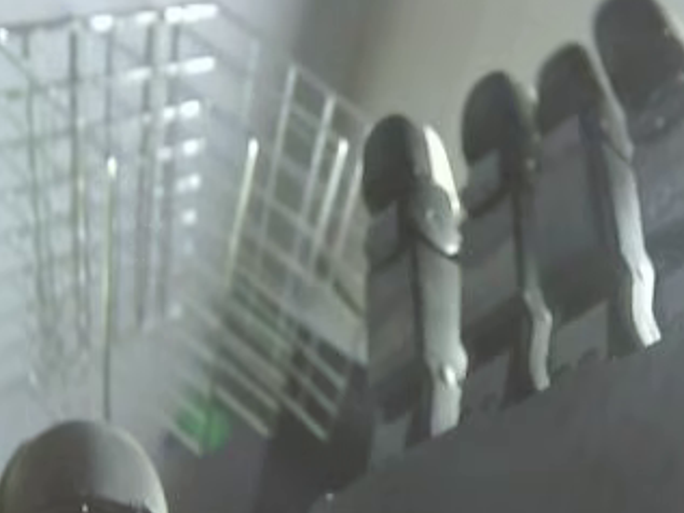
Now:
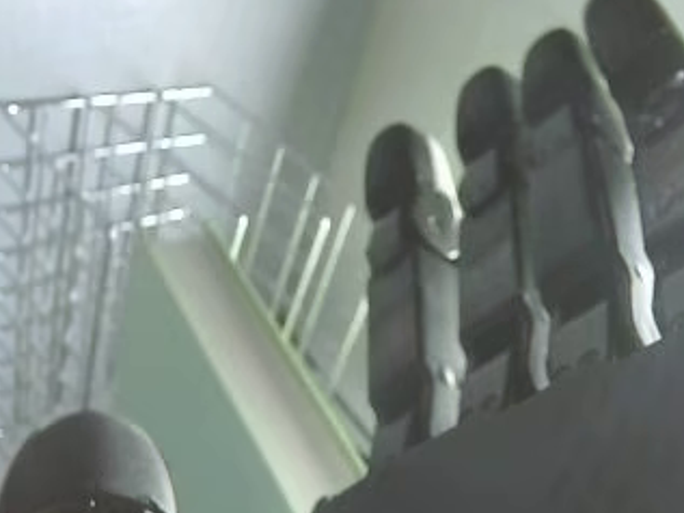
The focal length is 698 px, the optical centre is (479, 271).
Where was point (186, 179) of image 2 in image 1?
[198, 107]
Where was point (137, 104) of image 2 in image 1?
[138, 26]
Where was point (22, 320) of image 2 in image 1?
[40, 261]
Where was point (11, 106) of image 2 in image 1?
[1, 32]
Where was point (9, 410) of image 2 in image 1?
[38, 356]
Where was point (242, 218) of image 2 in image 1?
[253, 143]
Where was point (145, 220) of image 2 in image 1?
[159, 153]
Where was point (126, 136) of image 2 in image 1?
[129, 62]
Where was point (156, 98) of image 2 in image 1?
[158, 18]
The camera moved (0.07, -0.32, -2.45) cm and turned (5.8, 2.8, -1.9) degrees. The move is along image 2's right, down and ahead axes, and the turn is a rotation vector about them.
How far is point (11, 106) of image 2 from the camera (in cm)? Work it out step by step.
In image 1: (1, 32)
Lens distortion: small
Corrected for the turn = (1, 32) rotated by (-5.8, -2.8, 1.9) degrees = (-28, 86)
Disparity in x = -28 - 11 = -39 px
Pixels from centre = -28 - 479 = -507 px
Depth = (focal length · move right - pixels from centre · move ahead) / disparity = (698 · 0.07 - (-507) · (-2.45)) / (-39) = (48.86 - 1242.15) / (-39) = -1193.29 / (-39) = 30.6 cm
